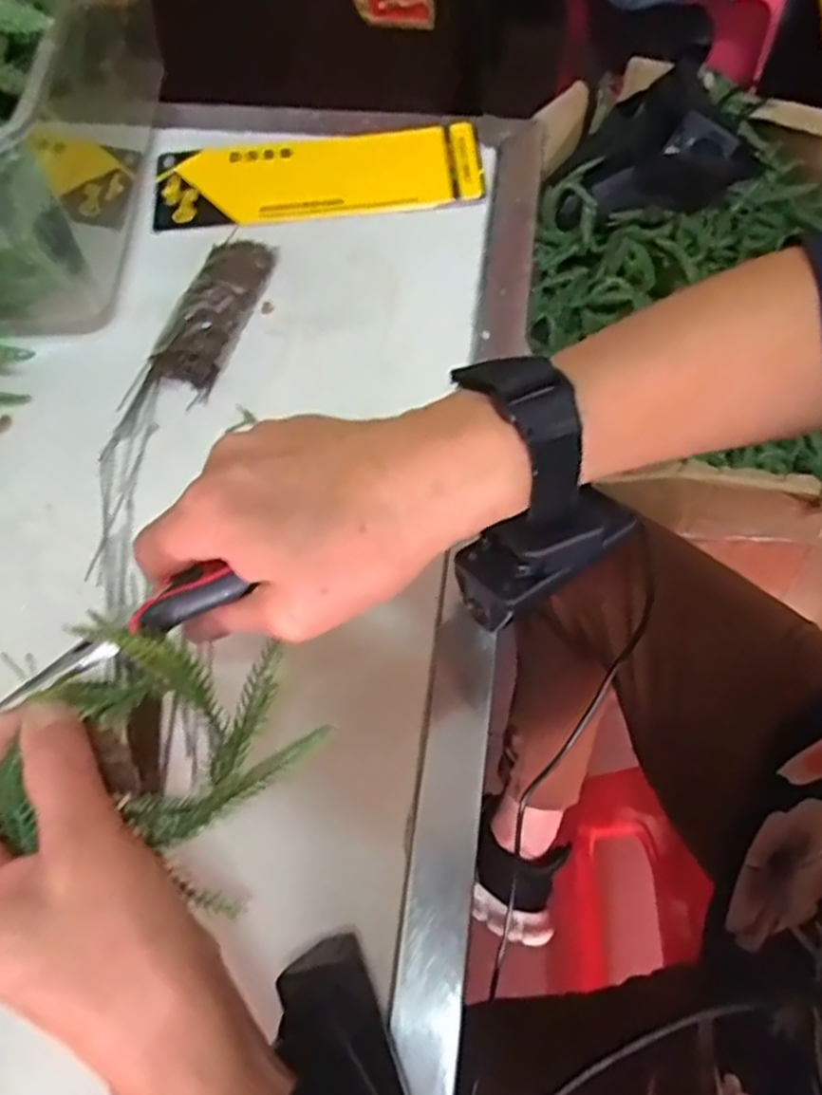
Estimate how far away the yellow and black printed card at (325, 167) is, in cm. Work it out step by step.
Edge pixels: (164, 174), (477, 140)
True size ≈ 21.6 cm
Size in pixels = √((477 - 164)² + (174 - 140)²) = 315 px
Focal length ≈ 740 px
Depth = focal length × true size / size in pixels = 740 × 21.6 / 315 = 50.7 cm
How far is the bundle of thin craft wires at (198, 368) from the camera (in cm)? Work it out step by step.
Edge pixels: (254, 242), (105, 611)
True size ≈ 22.9 cm
Size in pixels = √((254 - 105)² + (611 - 242)²) = 398 px
Depth = focal length × true size / size in pixels = 740 × 22.9 / 398 = 42.6 cm
